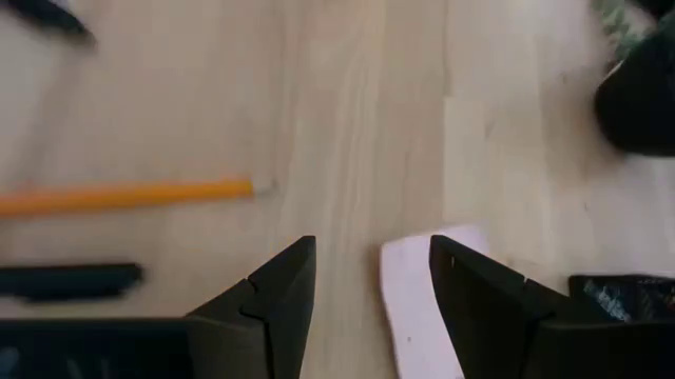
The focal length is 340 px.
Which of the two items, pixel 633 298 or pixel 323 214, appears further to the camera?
pixel 633 298

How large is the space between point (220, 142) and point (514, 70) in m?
0.226

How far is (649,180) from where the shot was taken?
0.975 ft

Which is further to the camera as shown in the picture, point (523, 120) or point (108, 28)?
point (523, 120)

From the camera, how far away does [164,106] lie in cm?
14.8

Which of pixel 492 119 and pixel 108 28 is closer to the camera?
pixel 108 28

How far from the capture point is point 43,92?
0.429 ft

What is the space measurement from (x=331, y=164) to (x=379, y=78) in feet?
0.217

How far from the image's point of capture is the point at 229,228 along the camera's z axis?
5.78 inches

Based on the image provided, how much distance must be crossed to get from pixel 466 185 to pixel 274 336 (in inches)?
6.87

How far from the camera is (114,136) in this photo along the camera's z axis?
137 millimetres

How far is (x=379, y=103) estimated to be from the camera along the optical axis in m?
0.197

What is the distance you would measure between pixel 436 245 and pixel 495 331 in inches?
1.29

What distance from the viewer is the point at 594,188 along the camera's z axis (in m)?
0.262

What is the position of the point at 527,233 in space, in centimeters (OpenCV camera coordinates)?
(12.4, 2.7, 22.0)

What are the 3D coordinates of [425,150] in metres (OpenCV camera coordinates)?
(0.052, -0.024, 0.202)

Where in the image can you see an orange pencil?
[128, 195]

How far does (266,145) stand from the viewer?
0.163m
